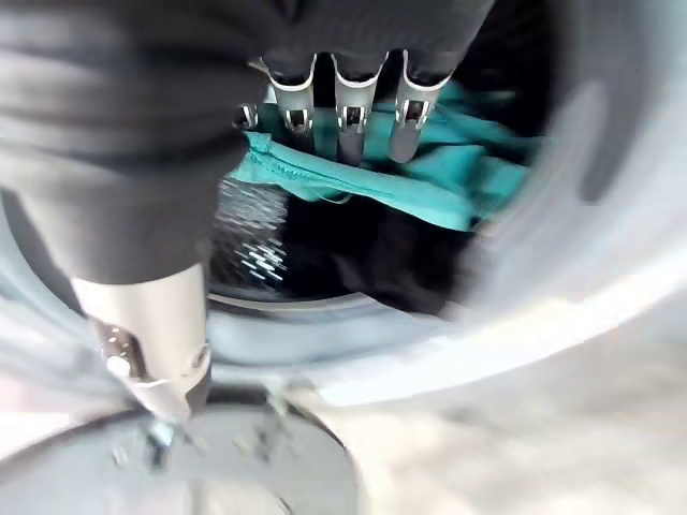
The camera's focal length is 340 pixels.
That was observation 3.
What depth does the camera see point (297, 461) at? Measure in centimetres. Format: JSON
{"value_cm": 35}

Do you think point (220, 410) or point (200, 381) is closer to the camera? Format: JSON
{"value": "point (200, 381)"}

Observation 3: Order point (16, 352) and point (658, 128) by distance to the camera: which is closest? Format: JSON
{"value": "point (658, 128)"}

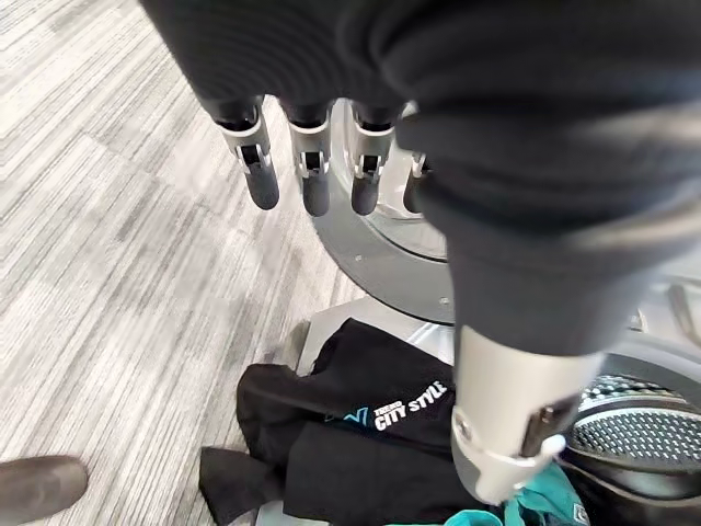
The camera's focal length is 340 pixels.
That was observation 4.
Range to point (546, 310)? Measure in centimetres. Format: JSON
{"value_cm": 7}

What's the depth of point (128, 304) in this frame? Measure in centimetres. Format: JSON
{"value_cm": 49}

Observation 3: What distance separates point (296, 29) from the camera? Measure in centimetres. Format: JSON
{"value_cm": 7}

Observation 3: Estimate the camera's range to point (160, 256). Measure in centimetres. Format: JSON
{"value_cm": 6}

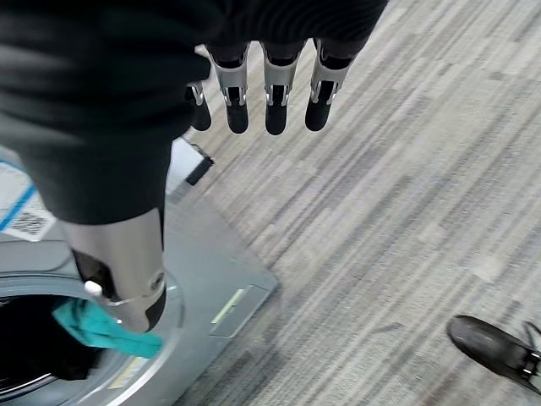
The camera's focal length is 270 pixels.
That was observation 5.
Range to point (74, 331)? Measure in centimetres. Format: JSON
{"value_cm": 41}

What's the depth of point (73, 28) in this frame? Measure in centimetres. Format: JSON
{"value_cm": 4}

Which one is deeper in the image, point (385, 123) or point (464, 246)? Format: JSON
{"value": "point (385, 123)"}

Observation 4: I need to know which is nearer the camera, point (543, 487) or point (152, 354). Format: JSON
{"value": "point (543, 487)"}

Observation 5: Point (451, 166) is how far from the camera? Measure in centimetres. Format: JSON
{"value_cm": 62}

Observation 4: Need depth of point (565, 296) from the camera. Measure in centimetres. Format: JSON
{"value_cm": 6}

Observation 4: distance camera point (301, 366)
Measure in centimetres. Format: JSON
{"value_cm": 66}

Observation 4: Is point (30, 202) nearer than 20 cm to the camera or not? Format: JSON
{"value": false}

